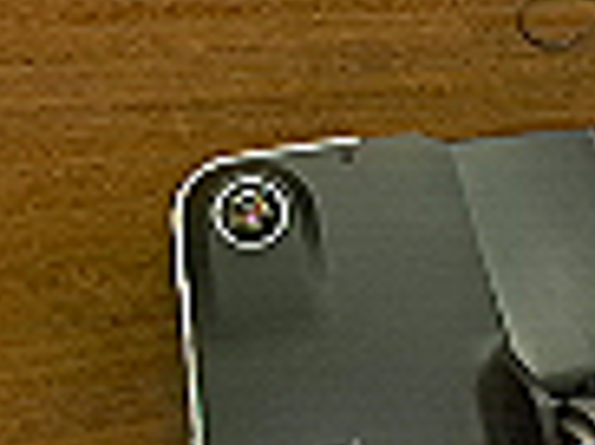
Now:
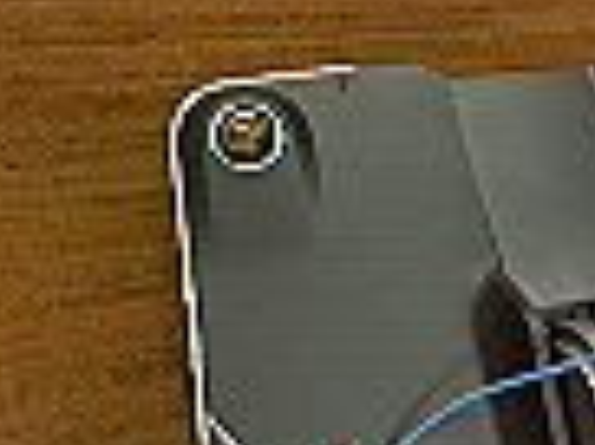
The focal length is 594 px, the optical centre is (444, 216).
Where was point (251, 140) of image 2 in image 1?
[253, 218]
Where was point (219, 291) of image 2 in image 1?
[220, 375]
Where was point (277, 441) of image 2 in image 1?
out of view
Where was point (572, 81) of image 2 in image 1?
[572, 143]
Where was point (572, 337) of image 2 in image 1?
[578, 415]
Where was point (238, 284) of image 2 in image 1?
[240, 367]
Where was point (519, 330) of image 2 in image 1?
[526, 406]
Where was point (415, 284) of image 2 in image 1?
[420, 363]
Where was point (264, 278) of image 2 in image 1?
[267, 360]
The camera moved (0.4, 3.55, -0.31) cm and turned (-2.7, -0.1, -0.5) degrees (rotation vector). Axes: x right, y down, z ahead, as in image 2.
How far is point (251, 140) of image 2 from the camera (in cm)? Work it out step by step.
In image 1: (253, 218)
Lens distortion: small
Corrected for the turn = (253, 218) rotated by (2.7, 0.1, 0.5) degrees = (254, 188)
Disparity in y = 188 - 140 = 48 px
Pixels from centre = 188 - 216 = -28 px
Depth = (focal length · move down - pixels from centre · move ahead) / disparity = (594 · 3.55 - (-28) · (-0.31)) / 48 = (2108.7 - 8.68) / 48 = 2100.02 / 48 = 43.8 cm
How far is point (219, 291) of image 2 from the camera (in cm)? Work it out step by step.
In image 1: (220, 375)
Lens distortion: small
Corrected for the turn = (220, 375) rotated by (2.7, 0.1, 0.5) degrees = (222, 343)
Disparity in y = 343 - 291 = 52 px
Pixels from centre = 343 - 216 = 127 px
Depth = (focal length · move down - pixels from centre · move ahead) / disparity = (594 · 3.55 - 127 · (-0.31)) / 52 = (2108.7 - (-39.37)) / 52 = 2148.07 / 52 = 41.3 cm
